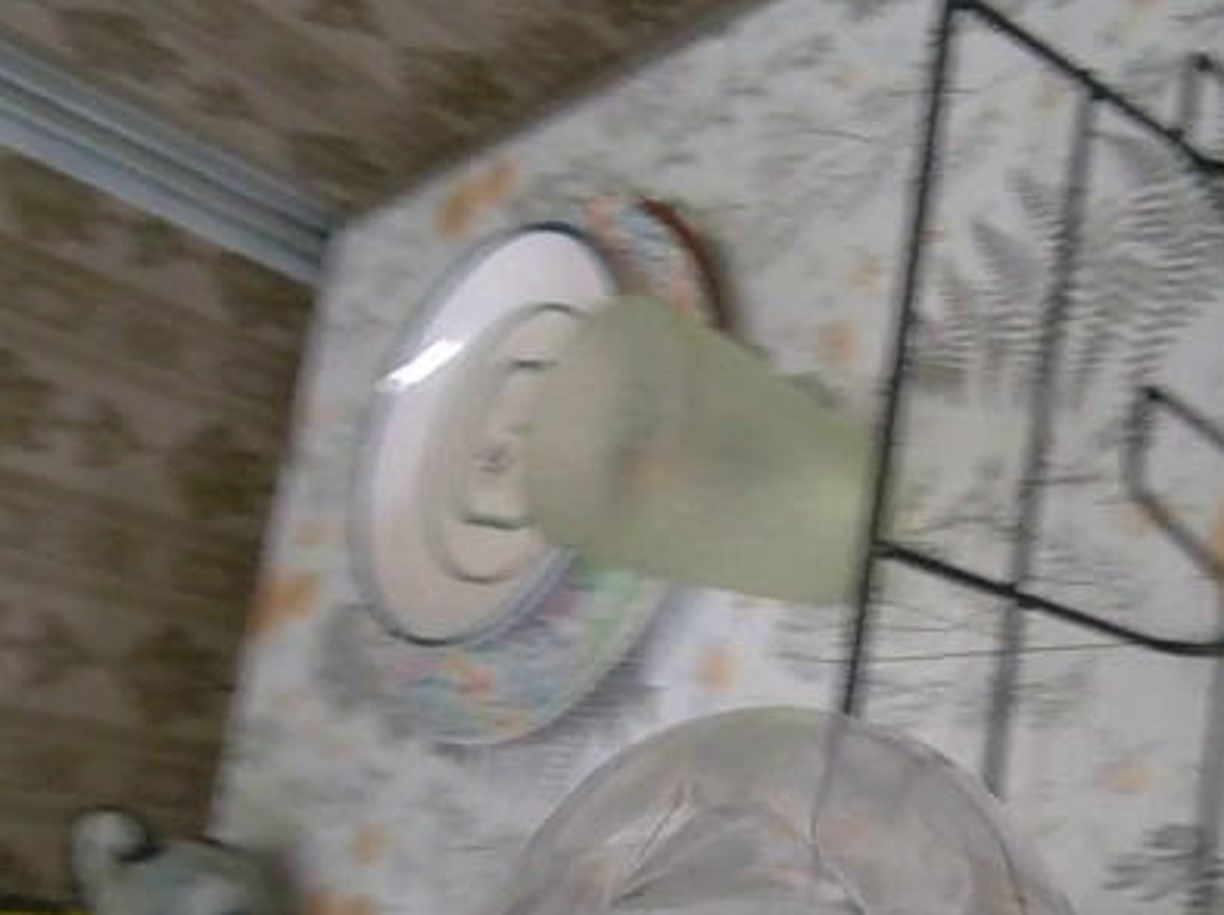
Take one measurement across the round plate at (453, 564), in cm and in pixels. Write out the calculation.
Real size: about 19.5 cm
Opposite edges: (441, 643), (511, 235)
Size in the image = sqrt((511 - 441)^2 + (643 - 235)^2) = 414 px
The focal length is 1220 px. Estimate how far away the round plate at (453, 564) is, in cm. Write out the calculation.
Distance from the camera = focal length * real size / size in the image = 1220 * 19.5 / 414 = 57.5 cm
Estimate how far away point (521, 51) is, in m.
0.656
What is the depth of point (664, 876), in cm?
8.8
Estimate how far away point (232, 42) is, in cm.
68.2
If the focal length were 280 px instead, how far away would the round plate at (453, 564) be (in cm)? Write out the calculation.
Distance from the camera = focal length * real size / size in the image = 280 * 19.5 / 414 = 13.2 cm
